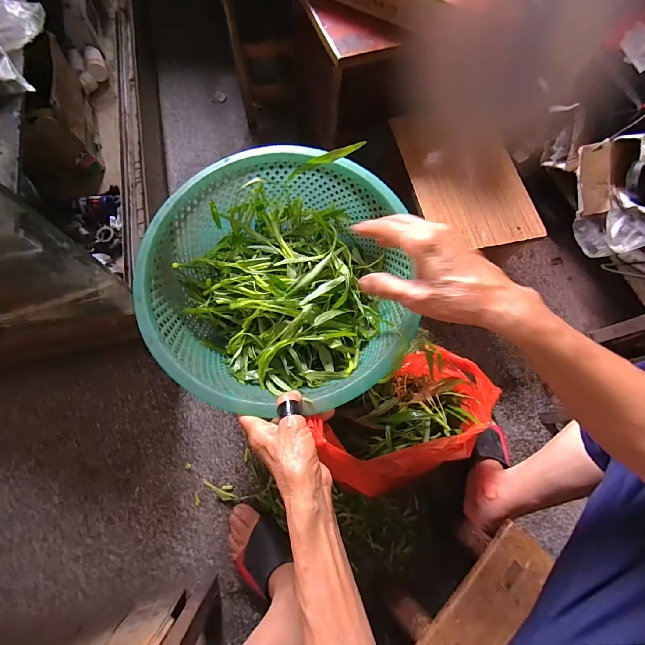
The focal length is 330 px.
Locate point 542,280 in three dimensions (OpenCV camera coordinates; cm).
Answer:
(53.0, -10.1, 78.8)

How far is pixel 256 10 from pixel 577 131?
2.373ft

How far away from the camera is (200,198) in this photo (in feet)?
1.474

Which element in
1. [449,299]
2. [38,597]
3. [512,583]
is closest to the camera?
[449,299]

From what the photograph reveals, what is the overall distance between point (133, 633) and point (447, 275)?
0.642 metres

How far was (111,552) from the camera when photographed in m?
0.584

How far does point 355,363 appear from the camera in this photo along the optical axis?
0.432 meters

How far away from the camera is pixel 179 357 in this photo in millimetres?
392

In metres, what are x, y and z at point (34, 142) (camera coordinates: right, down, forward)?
(-0.487, -0.305, 0.554)

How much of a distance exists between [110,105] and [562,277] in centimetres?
111.5

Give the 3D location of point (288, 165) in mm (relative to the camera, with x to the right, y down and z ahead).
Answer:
(-47, -221, 460)

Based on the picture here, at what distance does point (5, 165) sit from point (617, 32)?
35.36 inches

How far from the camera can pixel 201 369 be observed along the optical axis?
0.407 metres

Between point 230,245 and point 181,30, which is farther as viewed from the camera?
point 181,30

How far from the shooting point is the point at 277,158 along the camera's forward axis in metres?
0.451

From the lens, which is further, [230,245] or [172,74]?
[172,74]

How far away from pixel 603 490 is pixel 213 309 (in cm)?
51.9

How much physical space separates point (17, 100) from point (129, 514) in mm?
654

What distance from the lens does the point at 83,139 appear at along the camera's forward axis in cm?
59.5

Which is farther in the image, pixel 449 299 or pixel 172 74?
pixel 172 74

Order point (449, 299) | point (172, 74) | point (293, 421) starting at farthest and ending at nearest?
point (172, 74)
point (293, 421)
point (449, 299)

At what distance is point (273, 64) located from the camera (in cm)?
79.2

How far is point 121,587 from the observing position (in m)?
0.571
